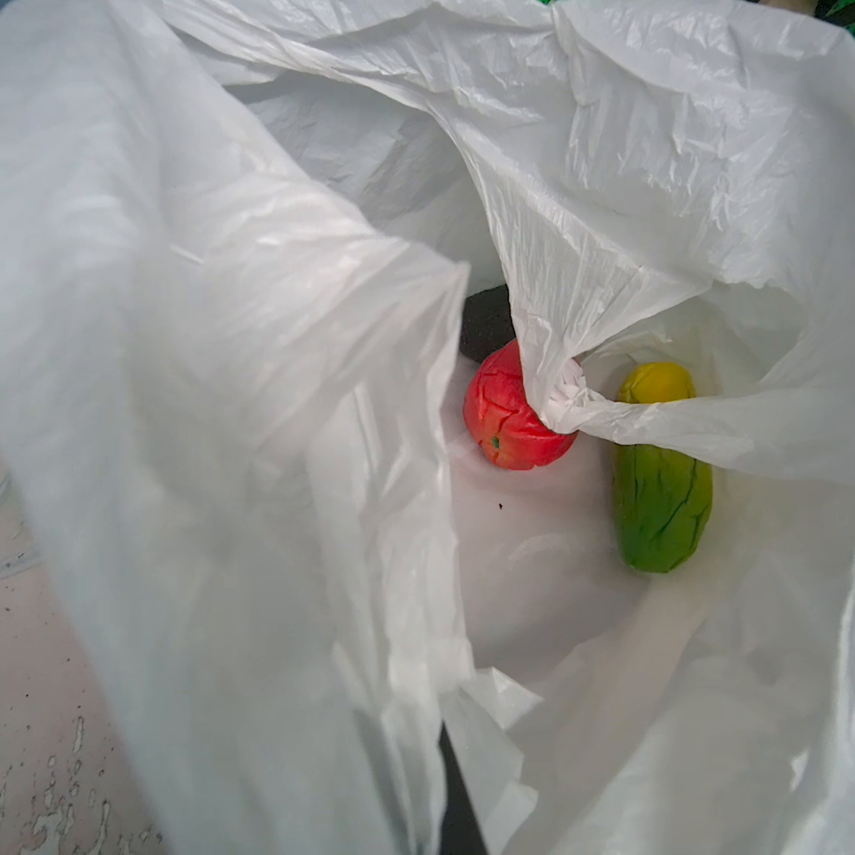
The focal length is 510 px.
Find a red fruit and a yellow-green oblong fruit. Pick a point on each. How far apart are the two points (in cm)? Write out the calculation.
Red fruit: at (515, 439), depth ~ 27.8 cm
Yellow-green oblong fruit: at (661, 480), depth ~ 25.5 cm
Difference across the image ~ 7.2 cm
Depth difference = 27.8 - 25.5 = 2.3 cm
Distance = sqrt(difference across the image**2 + depth difference**2) = sqrt(7.2**2 + 2.3**2) = 7.6 cm
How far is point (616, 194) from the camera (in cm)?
20.2
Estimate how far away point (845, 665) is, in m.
0.114
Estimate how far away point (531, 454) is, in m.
0.284
